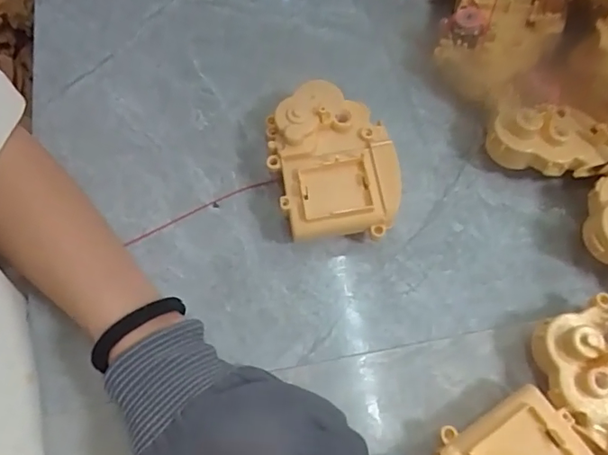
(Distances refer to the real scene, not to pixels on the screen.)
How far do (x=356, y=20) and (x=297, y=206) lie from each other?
0.606 feet

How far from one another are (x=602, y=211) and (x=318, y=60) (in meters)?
0.21

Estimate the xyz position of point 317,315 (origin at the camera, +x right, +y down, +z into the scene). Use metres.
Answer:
(0.008, 0.052, 0.301)

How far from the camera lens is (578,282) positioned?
0.987ft

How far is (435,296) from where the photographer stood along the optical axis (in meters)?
0.30

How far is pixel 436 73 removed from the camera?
350 millimetres

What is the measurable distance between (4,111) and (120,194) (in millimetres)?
81

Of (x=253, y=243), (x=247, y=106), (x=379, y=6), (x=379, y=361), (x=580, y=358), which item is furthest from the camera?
(x=379, y=6)

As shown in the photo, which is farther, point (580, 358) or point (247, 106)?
point (247, 106)

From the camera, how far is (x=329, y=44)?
0.39 metres

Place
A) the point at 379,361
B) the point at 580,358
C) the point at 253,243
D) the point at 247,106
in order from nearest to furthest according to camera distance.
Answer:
the point at 580,358
the point at 379,361
the point at 253,243
the point at 247,106

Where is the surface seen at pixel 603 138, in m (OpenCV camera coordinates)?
(0.175, -0.052, 0.299)

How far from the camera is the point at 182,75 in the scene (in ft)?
1.19

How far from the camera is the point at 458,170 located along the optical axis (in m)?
0.33

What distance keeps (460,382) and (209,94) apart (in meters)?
0.25

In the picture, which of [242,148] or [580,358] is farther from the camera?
[242,148]

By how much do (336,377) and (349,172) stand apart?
0.12 metres

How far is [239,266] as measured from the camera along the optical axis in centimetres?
31.2

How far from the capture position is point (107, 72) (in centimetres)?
37.2

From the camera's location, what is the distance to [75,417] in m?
0.28

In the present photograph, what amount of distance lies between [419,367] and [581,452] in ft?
0.28

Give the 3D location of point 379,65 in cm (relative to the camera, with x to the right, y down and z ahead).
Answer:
(5.6, -12.0, 37.7)
